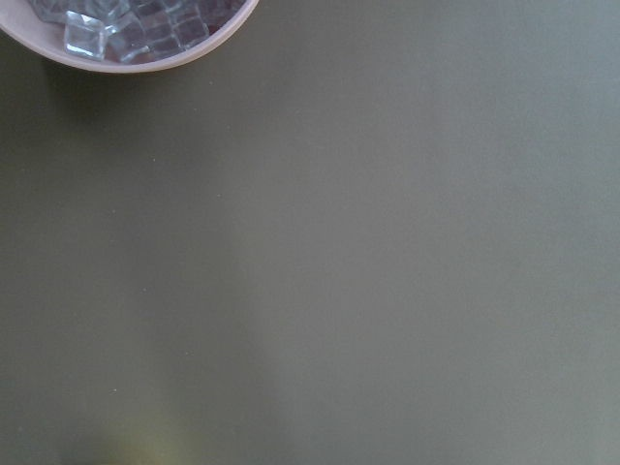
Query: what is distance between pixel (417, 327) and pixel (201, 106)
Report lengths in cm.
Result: I'd say 25.6 centimetres.
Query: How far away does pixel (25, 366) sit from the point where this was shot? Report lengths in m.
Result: 0.385 metres, roughly.
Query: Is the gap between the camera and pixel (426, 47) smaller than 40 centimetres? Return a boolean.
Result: True
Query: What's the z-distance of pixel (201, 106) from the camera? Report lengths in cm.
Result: 35.0 centimetres or so.
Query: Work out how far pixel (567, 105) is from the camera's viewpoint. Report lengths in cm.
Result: Roughly 35.5 centimetres.
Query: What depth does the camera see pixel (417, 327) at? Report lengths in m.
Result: It's roughly 0.386 metres from the lens.
